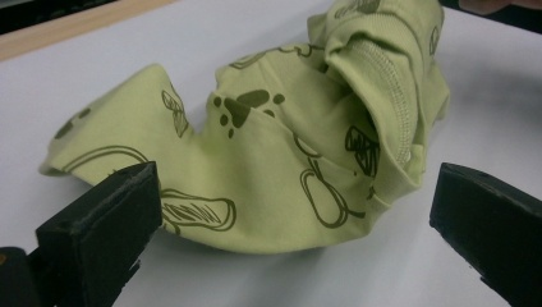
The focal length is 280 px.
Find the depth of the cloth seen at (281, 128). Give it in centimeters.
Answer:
I'd estimate 15.6 cm.
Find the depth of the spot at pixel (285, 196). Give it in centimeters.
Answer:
I'd estimate 14.6 cm.
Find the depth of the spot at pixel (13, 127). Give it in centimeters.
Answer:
I'd estimate 20.3 cm.
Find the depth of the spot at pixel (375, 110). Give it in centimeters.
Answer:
I'd estimate 12.7 cm.
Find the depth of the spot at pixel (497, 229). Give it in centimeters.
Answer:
I'd estimate 6.8 cm.
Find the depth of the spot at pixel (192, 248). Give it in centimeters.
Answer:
I'd estimate 15.7 cm.
